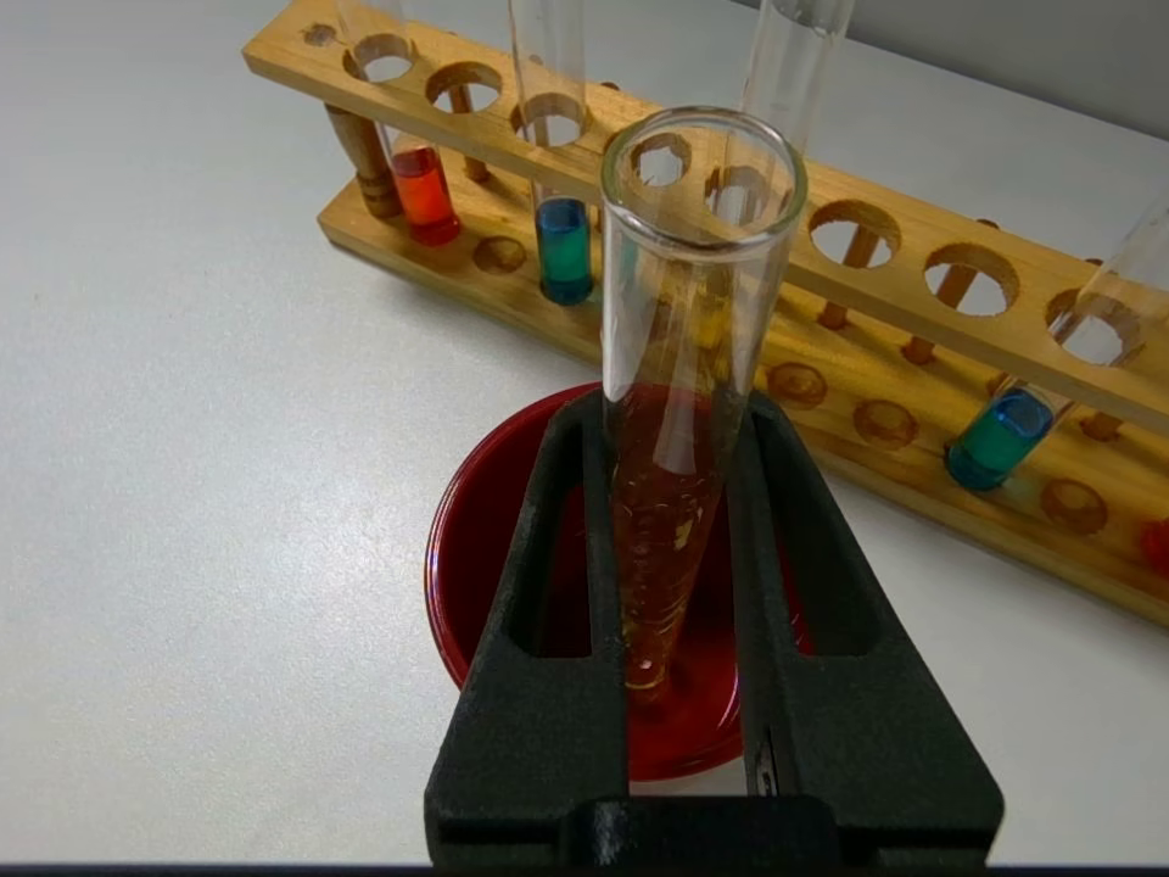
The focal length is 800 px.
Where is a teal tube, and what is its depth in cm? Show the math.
Position in the image: (996, 439)
Edges: (977, 418), (1022, 459)
Span in the image = sqrt((1022 - 977)**2 + (459 - 418)**2) = 61 px
Physical span ~ 1.7 cm
Distance = focal length * physical span / span in the image = 800 * 1.7 / 61 = 22.3 cm
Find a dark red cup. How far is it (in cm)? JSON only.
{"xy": [474, 536], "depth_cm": 16.9}
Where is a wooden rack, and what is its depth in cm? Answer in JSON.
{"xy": [911, 402], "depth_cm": 25.8}
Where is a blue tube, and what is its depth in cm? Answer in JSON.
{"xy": [563, 250], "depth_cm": 25.9}
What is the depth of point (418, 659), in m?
0.23
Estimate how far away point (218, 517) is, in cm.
25.8
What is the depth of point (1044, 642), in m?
0.23
